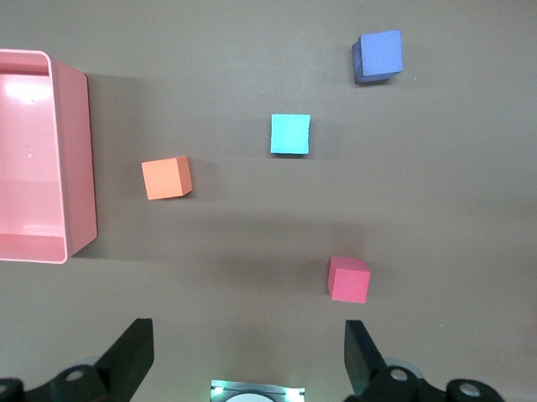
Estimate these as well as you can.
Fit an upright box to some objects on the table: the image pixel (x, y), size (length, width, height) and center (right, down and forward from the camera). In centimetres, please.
blue cube: [377, 56], [6.5, 6.5, 6.2], [16.5, -22.0, 50.5] cm
orange cube: [164, 178], [6.8, 6.3, 5.7], [-16.7, -4.2, 56.0] cm
pink cube: [349, 278], [6.7, 6.6, 5.5], [13.7, 13.6, 57.9] cm

